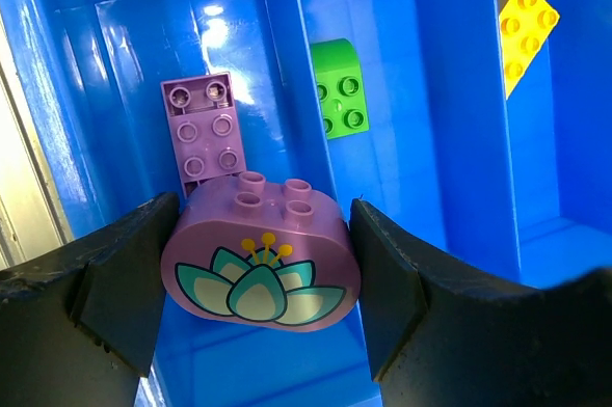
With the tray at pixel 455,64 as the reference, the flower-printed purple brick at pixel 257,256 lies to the left in the picture.
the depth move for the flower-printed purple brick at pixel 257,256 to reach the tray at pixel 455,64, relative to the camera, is farther
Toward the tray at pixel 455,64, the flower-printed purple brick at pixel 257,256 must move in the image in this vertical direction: up.
